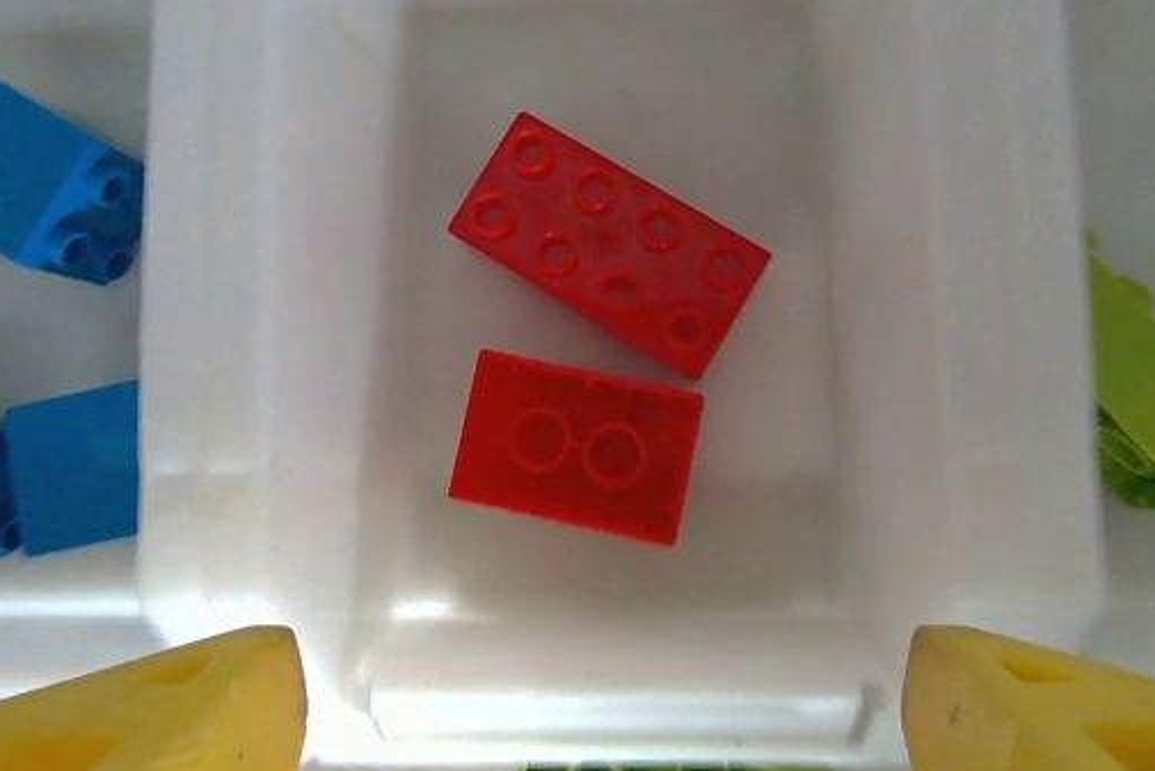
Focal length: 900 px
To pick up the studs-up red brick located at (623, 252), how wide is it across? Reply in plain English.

I'd say 3.1 centimetres.

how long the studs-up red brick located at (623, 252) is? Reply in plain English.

Approximately 6.2 centimetres.

